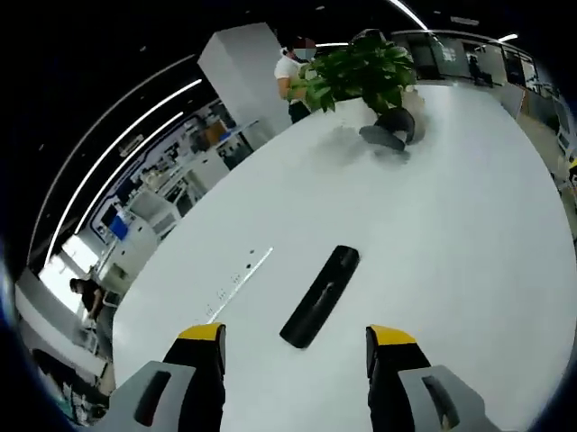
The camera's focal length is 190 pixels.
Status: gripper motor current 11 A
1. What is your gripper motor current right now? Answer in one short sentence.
My gripper motor current is 11 A.
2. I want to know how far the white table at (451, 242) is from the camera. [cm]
20.0 cm
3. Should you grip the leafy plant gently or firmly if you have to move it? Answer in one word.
Gently
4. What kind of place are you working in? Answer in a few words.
A large indoor office or lab
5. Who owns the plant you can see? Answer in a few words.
I can't tell from the photo.
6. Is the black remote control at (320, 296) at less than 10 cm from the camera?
no
